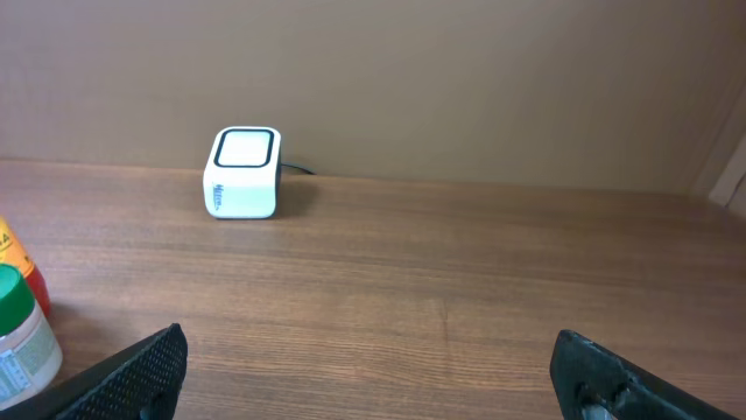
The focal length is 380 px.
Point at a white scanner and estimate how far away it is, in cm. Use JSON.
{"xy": [241, 169], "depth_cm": 47.9}
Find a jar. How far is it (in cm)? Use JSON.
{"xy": [29, 345], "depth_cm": 23.7}
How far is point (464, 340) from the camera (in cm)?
32.8
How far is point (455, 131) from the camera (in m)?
0.59
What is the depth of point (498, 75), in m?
0.55
